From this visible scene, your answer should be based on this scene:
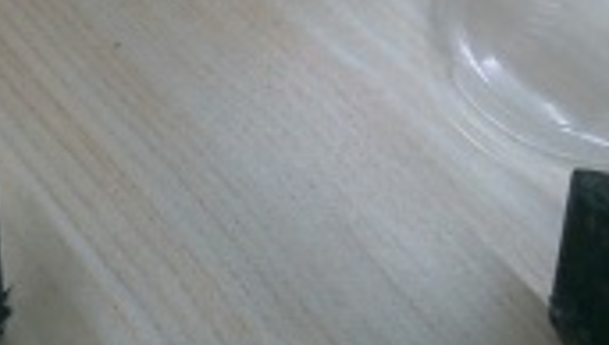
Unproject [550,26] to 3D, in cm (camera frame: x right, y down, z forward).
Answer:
(4.0, -2.4, 13.2)

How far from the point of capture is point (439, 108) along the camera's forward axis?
4.87 inches

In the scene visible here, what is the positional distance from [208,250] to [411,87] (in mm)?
42

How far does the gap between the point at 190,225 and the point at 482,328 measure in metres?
0.04

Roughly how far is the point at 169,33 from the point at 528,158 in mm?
60

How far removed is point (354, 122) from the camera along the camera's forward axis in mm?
121

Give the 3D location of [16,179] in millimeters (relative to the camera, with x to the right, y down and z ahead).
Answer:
(-43, 1, 110)

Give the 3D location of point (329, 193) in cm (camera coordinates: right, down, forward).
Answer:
(0.3, 0.3, 11.5)

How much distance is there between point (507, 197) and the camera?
0.12 m

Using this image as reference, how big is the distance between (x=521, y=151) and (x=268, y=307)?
4.6 cm

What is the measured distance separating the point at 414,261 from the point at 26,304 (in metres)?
0.05

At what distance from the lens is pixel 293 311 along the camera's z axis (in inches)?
4.15

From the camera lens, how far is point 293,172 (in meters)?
0.12

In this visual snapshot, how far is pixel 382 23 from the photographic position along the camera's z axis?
0.13 meters

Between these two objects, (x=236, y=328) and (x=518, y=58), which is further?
(x=518, y=58)

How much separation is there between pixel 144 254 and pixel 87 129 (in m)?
0.02

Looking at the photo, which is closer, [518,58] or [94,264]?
[94,264]

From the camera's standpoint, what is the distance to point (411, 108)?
123mm

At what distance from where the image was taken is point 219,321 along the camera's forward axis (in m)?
0.10

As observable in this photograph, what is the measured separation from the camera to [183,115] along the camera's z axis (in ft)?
0.39
